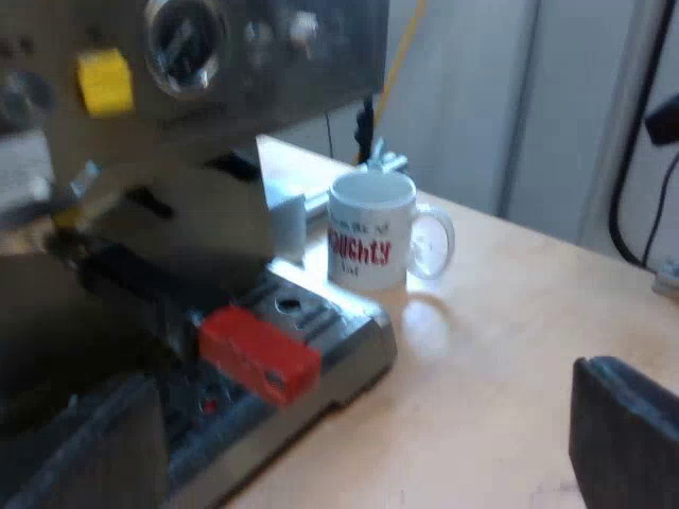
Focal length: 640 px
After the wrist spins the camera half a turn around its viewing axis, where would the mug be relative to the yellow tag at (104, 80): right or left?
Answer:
Left
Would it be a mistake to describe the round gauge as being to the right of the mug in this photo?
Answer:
Yes
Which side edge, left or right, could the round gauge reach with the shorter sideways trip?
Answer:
Left
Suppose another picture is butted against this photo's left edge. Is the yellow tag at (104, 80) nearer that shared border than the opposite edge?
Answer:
Yes
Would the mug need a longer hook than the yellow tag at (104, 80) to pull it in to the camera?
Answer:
Yes
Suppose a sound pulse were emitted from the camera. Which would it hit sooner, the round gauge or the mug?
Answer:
The round gauge
